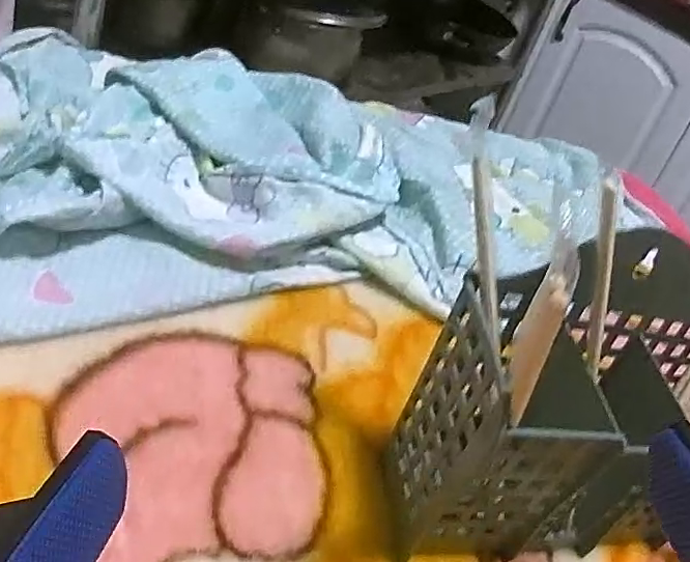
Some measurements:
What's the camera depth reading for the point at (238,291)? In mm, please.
378 mm
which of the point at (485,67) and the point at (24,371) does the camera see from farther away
the point at (485,67)
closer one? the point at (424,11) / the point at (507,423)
the point at (507,423)
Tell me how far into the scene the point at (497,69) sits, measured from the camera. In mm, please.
1383 mm
